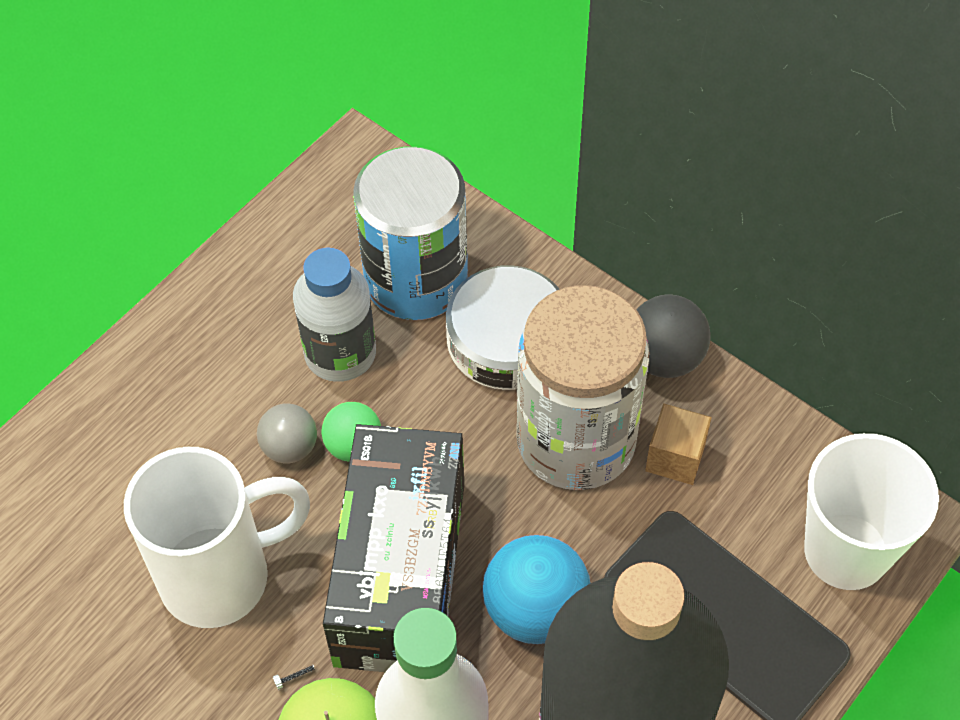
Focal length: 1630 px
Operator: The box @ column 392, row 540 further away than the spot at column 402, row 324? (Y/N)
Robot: N
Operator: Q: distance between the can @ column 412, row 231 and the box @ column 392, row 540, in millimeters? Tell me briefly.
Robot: ~207 mm
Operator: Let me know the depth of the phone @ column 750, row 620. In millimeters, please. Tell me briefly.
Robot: 1023 mm.
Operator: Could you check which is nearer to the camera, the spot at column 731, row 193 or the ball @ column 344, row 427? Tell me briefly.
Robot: the ball @ column 344, row 427
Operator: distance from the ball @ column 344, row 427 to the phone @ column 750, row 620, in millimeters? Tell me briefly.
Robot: That's roughly 287 mm.
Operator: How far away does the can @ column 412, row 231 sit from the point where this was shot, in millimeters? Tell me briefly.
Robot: 1058 mm, roughly.
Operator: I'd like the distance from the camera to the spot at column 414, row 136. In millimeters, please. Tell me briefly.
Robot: I'd estimate 2125 mm.
